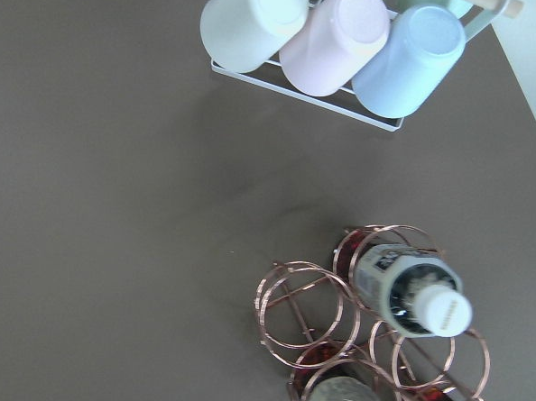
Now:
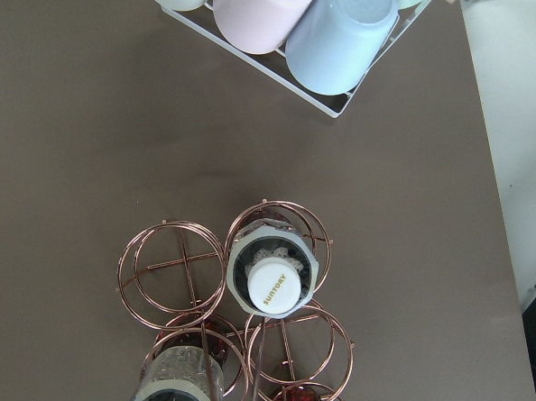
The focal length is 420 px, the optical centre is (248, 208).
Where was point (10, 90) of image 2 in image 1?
[90, 175]
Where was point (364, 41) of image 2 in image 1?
[439, 68]
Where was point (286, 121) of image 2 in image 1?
[350, 145]
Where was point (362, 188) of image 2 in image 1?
[433, 191]
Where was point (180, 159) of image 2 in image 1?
[262, 202]
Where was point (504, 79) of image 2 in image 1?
[522, 57]
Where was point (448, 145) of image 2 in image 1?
[499, 134]
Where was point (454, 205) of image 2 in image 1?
[517, 187]
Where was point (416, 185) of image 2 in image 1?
[480, 177]
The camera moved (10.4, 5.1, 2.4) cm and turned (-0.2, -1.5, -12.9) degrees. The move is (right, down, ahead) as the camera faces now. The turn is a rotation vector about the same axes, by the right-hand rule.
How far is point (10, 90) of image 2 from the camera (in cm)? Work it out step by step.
Same point in image 1: (90, 175)
Lens distortion: small
Corrected for the turn = (90, 175) rotated by (0.2, 1.5, 12.9) degrees = (114, 141)
Disparity in x = 114 - 10 = 104 px
Pixels from centre = 114 - 248 = -134 px
Depth = (focal length * move right - pixels from centre * move ahead) / disparity = (420 * 10.4 - (-134) * 2.4) / 104 = (4368 - (-321.6)) / 104 = 4689.6 / 104 = 45.1 cm
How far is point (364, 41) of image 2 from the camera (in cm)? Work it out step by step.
Same point in image 1: (439, 68)
Lens distortion: small
Corrected for the turn = (439, 68) rotated by (0.2, 1.5, 12.9) degrees = (480, 113)
Disparity in x = 480 - 364 = 116 px
Pixels from centre = 480 - 248 = 232 px
Depth = (focal length * move right - pixels from centre * move ahead) / disparity = (420 * 10.4 - 232 * 2.4) / 116 = (4368 - 556.8) / 116 = 3811.2 / 116 = 32.9 cm
